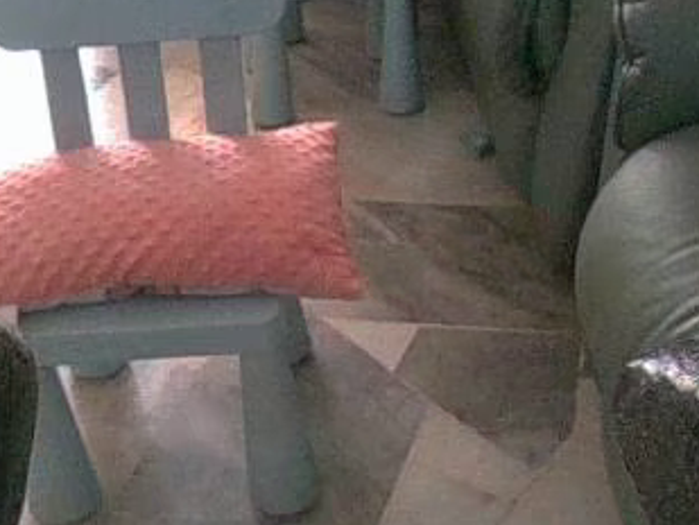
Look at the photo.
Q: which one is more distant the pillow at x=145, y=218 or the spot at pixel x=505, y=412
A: I'd go with the spot at pixel x=505, y=412.
